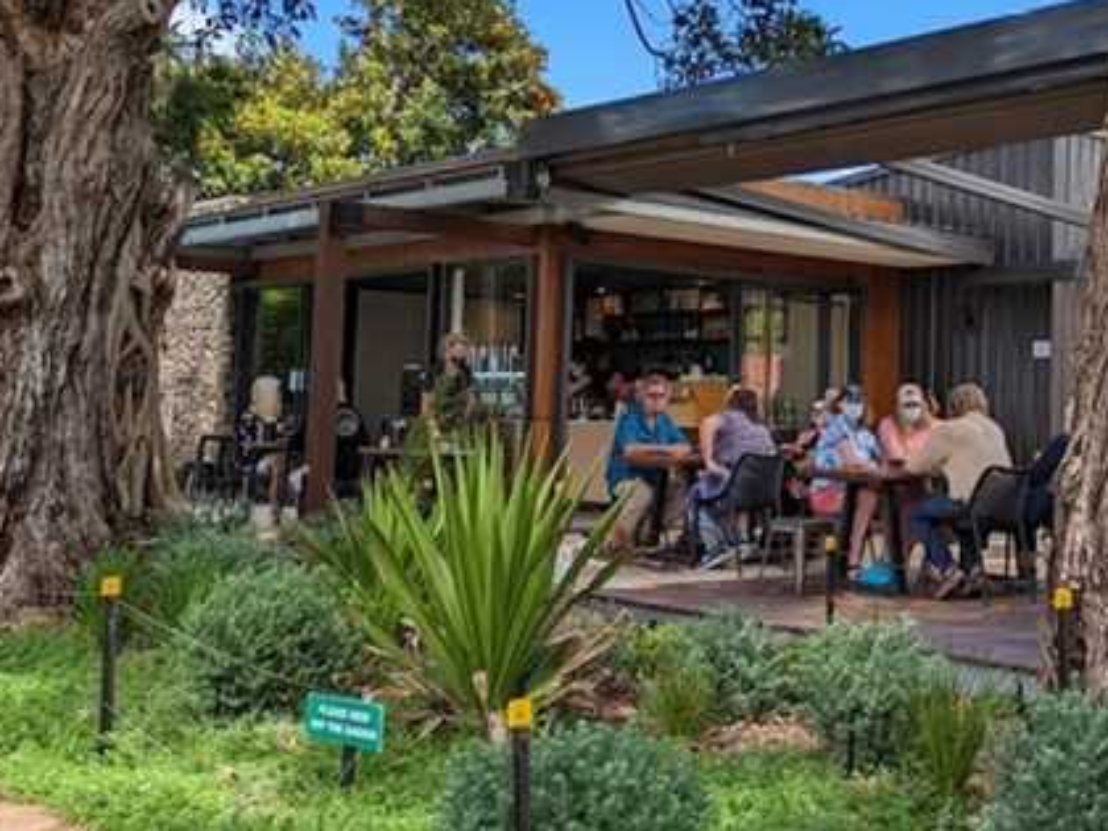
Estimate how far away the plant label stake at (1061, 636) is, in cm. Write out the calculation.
Edges: (1062, 584), (1062, 688)
Physical span ≈ 30.8 cm
Span in pixels = 688 - 584 = 104 px
Focal length ≈ 1650 px
Distance from the camera = focal length * physical span / span in pixels = 1650 * 30.8 / 104 = 488.7 cm
